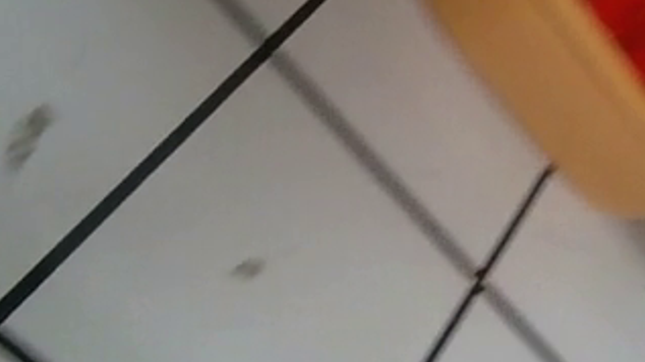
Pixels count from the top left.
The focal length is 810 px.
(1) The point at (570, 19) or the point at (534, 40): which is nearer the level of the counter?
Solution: point at (534, 40)
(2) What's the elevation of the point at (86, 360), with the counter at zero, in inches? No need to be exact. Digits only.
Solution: 0
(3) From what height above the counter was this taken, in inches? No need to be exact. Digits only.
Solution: 8
